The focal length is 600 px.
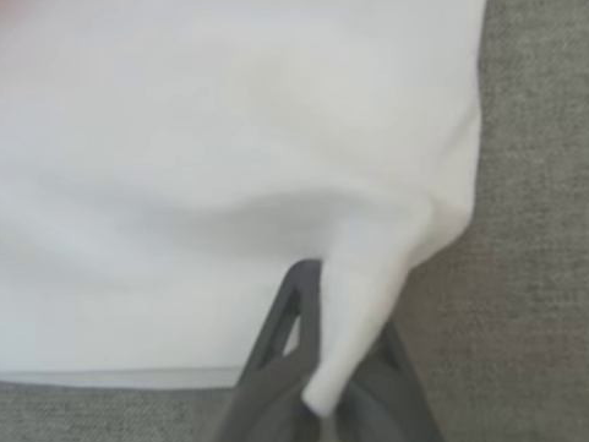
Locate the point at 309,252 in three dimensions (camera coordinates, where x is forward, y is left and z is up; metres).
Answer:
(0.102, -0.002, -0.005)

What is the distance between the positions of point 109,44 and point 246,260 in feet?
0.161

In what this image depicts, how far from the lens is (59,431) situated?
0.123 meters

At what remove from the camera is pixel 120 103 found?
11.3 centimetres

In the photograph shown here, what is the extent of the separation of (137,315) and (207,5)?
0.057 m

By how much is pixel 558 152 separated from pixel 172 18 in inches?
2.85

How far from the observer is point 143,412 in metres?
0.117

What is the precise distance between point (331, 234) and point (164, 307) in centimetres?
3.4

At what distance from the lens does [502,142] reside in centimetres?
9.6

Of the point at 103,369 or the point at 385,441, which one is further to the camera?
the point at 103,369

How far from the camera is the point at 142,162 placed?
0.108m

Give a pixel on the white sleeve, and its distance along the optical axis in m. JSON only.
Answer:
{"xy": [153, 115], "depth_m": 0.110}

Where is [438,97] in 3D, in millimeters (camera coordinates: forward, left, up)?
(98, -24, 21)

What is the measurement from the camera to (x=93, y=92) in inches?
4.55

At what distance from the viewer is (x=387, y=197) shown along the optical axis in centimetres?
9.5

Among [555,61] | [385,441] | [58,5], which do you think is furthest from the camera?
[58,5]

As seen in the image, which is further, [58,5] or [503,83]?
[58,5]

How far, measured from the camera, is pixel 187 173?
104mm
